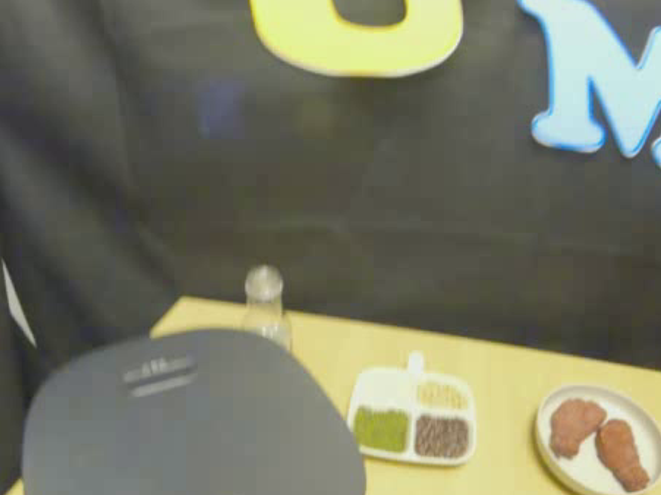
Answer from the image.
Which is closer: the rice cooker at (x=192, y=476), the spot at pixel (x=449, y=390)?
rice cooker at (x=192, y=476)
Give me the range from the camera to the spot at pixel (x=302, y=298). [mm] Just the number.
797
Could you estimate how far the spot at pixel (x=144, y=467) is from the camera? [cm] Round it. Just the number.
28
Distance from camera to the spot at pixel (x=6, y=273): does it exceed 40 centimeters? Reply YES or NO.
YES
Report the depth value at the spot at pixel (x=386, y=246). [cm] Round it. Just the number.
74
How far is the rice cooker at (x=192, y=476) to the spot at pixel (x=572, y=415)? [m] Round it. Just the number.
0.55
